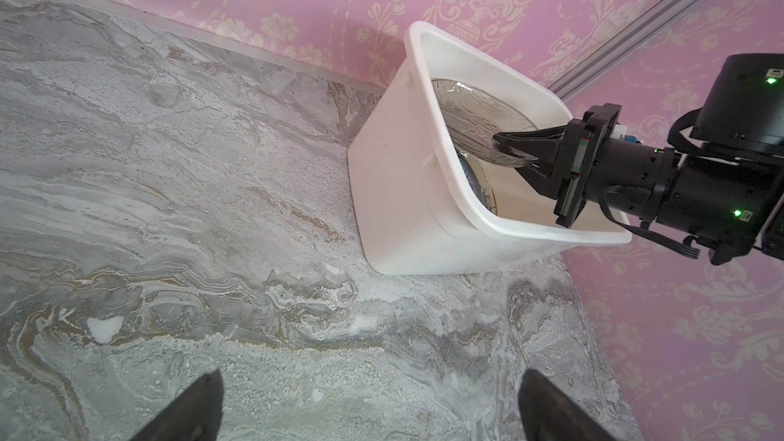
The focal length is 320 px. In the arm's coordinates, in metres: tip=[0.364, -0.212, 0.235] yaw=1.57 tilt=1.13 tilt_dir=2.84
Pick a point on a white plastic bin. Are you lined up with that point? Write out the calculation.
White plastic bin: pixel (430, 229)
Where the gripper would land, going straight down: (212, 416)
Offset right in the image ≈ 0.131 m
Offset up in the image ≈ 0.133 m
Image right, in the arm's axes = (cos(yaw), sin(yaw)) = (cos(1.57), sin(1.57)) = (0.001, 1.000)
Image up, in the arm's axes = (-sin(yaw), cos(yaw)) = (-1.000, 0.001)
Move = offset right · image right + offset up · image up = 0.131 · (0.001, 1.000) + 0.133 · (-1.000, 0.001) = (-0.133, 0.131) m
New position = tip + move = (0.364, -0.212) + (-0.133, 0.131) = (0.231, -0.081) m
Distance to move = √((-0.133)² + 0.131²) = 0.187 m
Lined up (within 0.02 m)? 0.187 ≥ 0.02, so no
